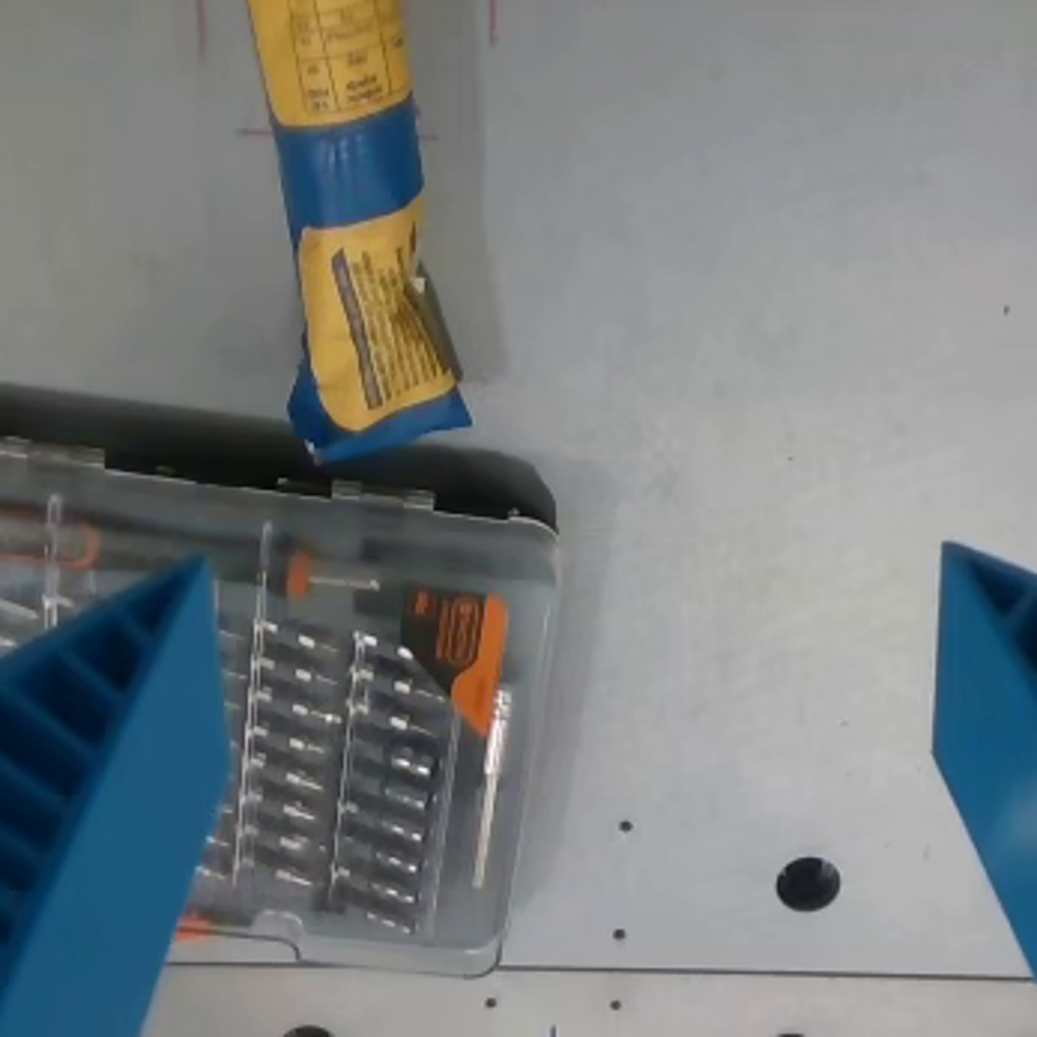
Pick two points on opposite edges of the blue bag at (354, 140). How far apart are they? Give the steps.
Actual size: about 3.1 cm
Endpoints: (275, 151), (417, 132)
Size in the image = sqrt((417 - 275)^2 + (151 - 132)^2) = 143 px
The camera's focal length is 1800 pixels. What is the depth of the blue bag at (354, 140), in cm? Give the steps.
Depth = focal length * actual size / size in the image = 1800 * 3.1 / 143 = 39.0 cm
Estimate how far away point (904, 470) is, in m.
0.46
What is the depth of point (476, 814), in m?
0.47
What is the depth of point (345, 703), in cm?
45.5
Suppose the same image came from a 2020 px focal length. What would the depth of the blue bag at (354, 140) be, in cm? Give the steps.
Depth = focal length * actual size / size in the image = 2020 * 3.1 / 143 = 43.8 cm
